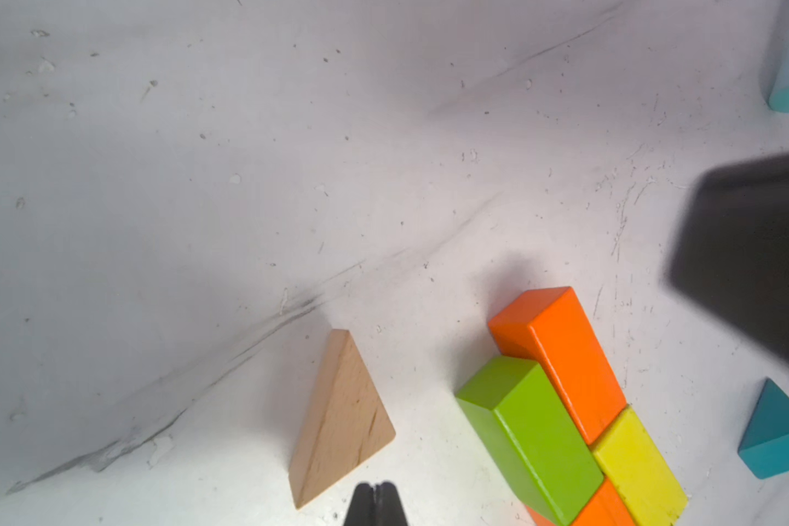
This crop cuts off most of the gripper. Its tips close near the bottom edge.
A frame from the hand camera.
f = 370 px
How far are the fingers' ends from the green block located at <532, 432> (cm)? 8.4 centimeters
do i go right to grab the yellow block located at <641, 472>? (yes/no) yes
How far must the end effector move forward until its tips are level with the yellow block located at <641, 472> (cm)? 5.5 centimeters
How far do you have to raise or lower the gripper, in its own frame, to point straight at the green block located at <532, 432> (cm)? down by 2.7 centimeters
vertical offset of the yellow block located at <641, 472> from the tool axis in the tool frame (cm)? down by 5.7 centimeters
